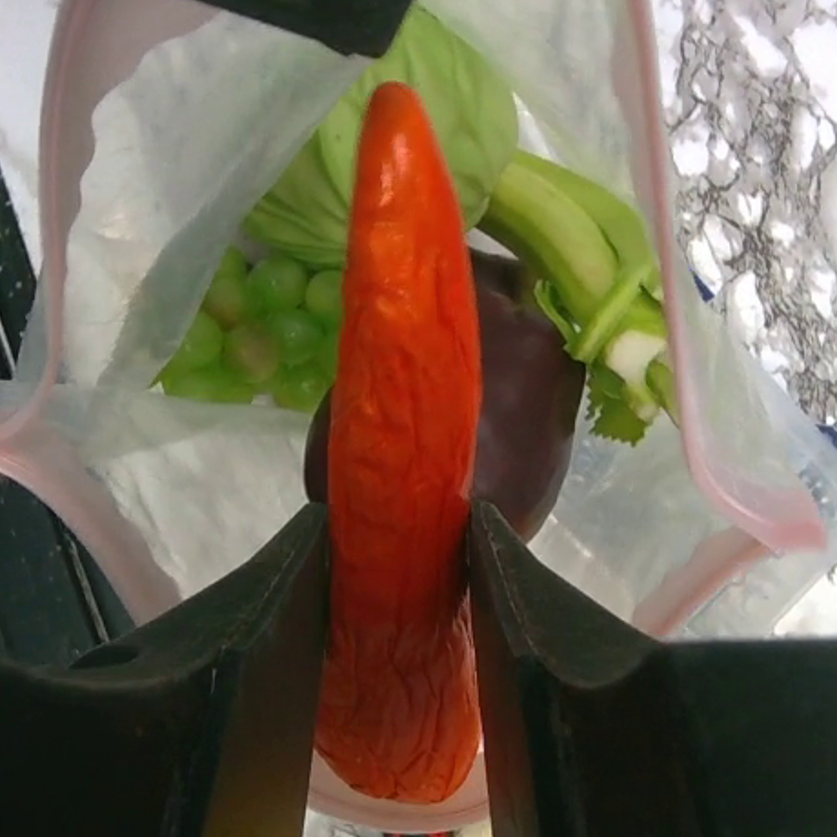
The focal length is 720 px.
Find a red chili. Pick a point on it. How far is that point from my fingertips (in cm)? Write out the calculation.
Where the fingertips would meet: at (401, 515), depth ≈ 14.9 cm
Red chili: at (399, 730), depth ≈ 13.1 cm
Forward = object depth − fingertip depth = 13.1 − 14.9 = -1.8 cm
Right of the fingertips ≈ 0.0 cm
Down from the fingertips ≈ 3.7 cm
Straight-line distance = √(forward² + right² + down²) = √((-1.8)² + 0.0² + 3.7²) = 4.1 cm
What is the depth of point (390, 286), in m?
0.106
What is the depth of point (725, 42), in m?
0.395
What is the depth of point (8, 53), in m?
0.363
